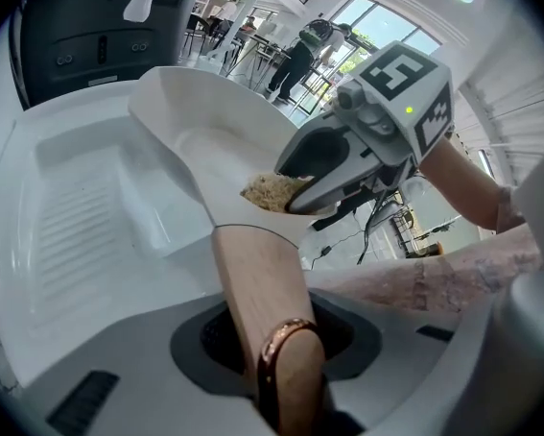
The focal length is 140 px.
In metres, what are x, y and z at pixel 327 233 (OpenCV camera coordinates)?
(0.684, 0.196, 1.705)

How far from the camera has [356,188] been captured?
0.13 metres

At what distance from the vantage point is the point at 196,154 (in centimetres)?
18.9

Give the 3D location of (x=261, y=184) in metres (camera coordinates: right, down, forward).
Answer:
(-0.011, -0.034, 0.145)

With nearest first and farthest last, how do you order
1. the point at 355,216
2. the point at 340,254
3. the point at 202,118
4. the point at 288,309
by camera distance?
the point at 288,309
the point at 202,118
the point at 340,254
the point at 355,216

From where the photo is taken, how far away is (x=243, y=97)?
0.23 metres

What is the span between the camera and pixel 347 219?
2.14 meters

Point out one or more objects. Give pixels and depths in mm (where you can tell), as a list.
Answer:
- little brass ring [277,339]
- wooden handle [256,280]: 65 mm

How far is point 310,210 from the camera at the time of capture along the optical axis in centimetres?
14.1

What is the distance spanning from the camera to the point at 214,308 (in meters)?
0.07

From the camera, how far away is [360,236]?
216.0 centimetres

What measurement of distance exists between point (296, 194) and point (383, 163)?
83mm

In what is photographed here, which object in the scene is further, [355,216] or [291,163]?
[355,216]

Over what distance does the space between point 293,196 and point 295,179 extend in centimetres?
2.3

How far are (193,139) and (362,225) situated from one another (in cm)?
279.2

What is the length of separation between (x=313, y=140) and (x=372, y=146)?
2.65 inches

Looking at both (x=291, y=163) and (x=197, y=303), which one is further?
(x=291, y=163)

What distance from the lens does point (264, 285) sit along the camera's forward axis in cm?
6.5
